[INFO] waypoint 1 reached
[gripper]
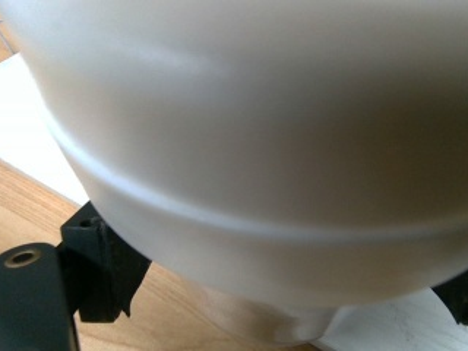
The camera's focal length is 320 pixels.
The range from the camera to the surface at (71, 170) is 0.172m.
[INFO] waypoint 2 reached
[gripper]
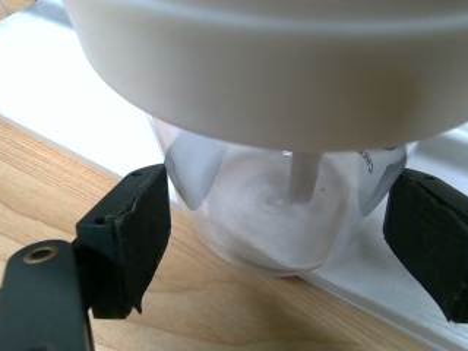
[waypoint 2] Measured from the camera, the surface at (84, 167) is 0.175m away.
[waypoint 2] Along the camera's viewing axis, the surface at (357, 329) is 0.120m out.
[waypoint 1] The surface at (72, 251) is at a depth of 0.073m.
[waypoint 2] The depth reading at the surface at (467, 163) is 0.142m.
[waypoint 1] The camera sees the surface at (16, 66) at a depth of 0.236m.
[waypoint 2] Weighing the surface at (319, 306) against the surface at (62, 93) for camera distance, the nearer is the surface at (319, 306).
